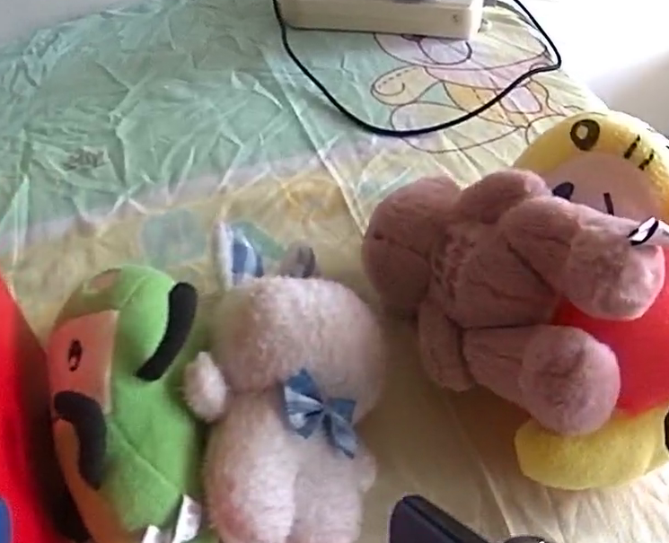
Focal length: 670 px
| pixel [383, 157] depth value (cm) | 43 |
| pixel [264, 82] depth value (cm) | 49 |
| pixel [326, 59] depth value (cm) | 51 |
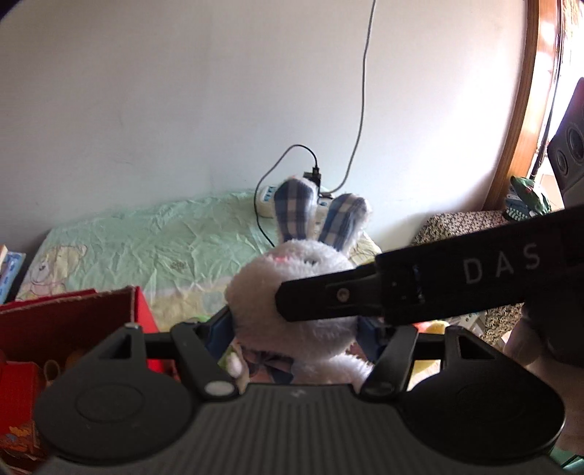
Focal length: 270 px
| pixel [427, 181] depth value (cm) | 89 |
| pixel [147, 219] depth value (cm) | 55 |
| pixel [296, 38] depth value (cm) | 49 |
